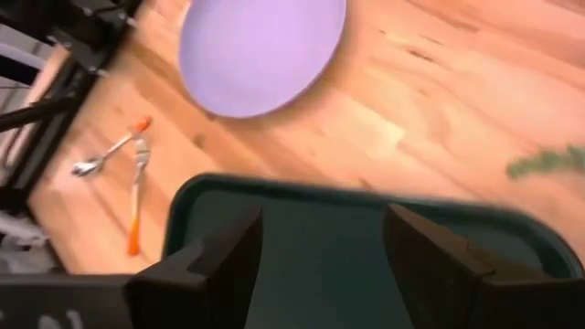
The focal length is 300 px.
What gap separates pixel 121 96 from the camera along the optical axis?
1.759 feet

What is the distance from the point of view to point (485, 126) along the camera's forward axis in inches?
12.09

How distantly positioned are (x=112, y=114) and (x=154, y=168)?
0.522 feet

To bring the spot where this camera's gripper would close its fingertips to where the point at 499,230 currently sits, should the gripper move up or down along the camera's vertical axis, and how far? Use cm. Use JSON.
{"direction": "down", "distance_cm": 4.3}

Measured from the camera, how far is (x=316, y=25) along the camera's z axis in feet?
1.318

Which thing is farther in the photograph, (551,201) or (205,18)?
(205,18)

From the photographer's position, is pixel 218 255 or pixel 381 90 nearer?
pixel 218 255

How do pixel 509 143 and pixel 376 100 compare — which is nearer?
pixel 509 143

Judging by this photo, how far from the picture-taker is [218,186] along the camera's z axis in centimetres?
41.4

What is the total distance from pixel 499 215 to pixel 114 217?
1.770ft

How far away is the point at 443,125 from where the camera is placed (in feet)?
1.058

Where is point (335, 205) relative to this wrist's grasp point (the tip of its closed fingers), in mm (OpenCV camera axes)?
(35, 27, 240)

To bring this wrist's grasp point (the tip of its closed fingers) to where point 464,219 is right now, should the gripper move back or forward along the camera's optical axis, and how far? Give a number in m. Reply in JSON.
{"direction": "forward", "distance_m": 0.181}

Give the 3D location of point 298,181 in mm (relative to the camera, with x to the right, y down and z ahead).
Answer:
(3, 19, 376)

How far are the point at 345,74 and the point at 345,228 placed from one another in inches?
7.58

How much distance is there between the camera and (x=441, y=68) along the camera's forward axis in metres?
0.333

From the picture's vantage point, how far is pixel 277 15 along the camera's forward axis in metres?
0.430

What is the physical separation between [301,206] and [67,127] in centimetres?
52.0

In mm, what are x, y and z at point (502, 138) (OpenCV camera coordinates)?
(211, -29, 300)

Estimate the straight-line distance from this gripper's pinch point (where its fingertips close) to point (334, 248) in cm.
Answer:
24.7

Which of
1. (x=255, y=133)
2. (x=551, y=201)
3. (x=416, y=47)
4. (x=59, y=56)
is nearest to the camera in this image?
(x=551, y=201)

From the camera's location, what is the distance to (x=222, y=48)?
0.458 meters

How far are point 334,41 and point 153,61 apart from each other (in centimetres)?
33.5

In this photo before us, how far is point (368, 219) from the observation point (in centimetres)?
33.2

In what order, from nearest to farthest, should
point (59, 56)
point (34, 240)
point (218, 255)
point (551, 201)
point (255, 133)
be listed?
point (218, 255) < point (551, 201) < point (255, 133) < point (34, 240) < point (59, 56)

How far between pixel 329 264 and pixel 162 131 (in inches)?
13.36

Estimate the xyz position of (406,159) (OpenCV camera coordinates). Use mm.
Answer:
(124, -8, 331)
